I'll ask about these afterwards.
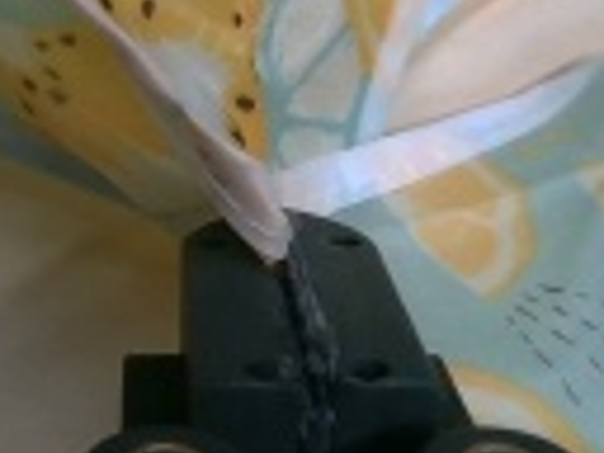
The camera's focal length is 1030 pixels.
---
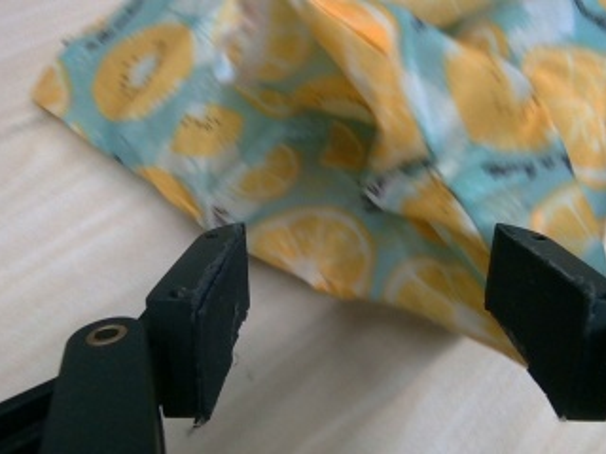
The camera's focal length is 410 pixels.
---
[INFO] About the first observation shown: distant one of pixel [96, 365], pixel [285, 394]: pixel [96, 365]
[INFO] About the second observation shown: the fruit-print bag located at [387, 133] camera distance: 10.6 cm
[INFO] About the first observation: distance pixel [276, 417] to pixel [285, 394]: 0.2 cm
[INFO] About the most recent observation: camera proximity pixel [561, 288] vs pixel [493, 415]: pixel [561, 288]
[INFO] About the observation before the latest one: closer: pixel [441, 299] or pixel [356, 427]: pixel [356, 427]
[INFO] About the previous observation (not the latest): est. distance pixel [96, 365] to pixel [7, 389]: 1.6 cm
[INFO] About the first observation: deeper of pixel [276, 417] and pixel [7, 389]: pixel [7, 389]
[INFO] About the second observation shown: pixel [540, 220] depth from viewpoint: 9.2 cm
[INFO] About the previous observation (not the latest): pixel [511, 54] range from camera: 15.5 cm
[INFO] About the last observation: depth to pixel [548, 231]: 9.2 cm
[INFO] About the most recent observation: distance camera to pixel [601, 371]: 6.7 cm
